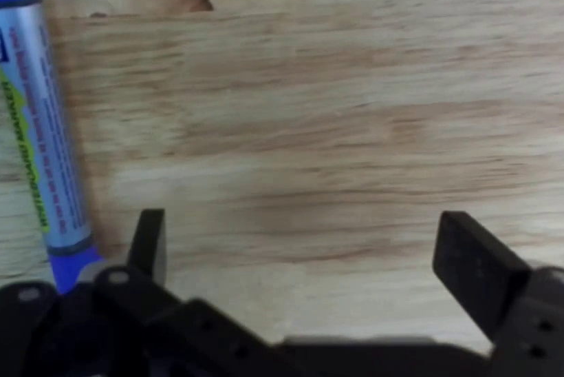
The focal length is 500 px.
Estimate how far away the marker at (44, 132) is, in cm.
15.4
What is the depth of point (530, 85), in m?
0.185
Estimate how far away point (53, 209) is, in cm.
17.4
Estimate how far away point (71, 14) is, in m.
0.166
